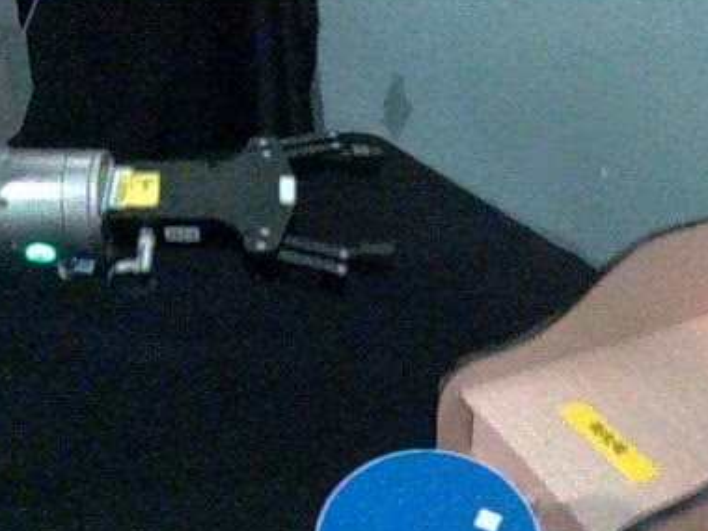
Q1. How far does the spot at (54, 416) lie from the point of view of this shot?
A1. It's about 45.3 cm away.

Q2. What's the distance from my viewpoint to the spot at (108, 237)?
A2. The camera is 39.4 cm from the spot at (108, 237).

Q3. I want to know how far the spot at (705, 500) is from the camera.
A3. Depth: 23.8 cm.

Q4. Range to the spot at (367, 233)?
A4. Maybe 67.4 cm.

Q5. Which one is more distant from the lens: the spot at (492, 241) or the spot at (505, 423)?
A5. The more distant is the spot at (492, 241).

Q6. Please verify whether the lens is less than 20 cm from the spot at (649, 265). Return a boolean.
A6. False

